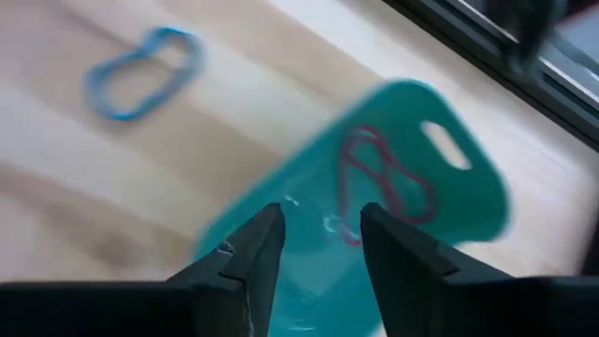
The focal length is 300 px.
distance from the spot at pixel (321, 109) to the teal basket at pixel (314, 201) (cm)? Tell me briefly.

They're about 6.3 centimetres apart.

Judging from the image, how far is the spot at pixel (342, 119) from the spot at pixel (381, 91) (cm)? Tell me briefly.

The distance is about 2.5 centimetres.

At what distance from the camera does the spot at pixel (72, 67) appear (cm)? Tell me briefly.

It's roughly 18.1 centimetres from the lens.

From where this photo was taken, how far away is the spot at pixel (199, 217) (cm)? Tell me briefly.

That's 18.7 centimetres.

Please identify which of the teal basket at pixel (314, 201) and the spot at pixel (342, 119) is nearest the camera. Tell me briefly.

The spot at pixel (342, 119), I think.

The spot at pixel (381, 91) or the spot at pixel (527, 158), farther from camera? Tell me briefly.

The spot at pixel (527, 158) sits farther back.

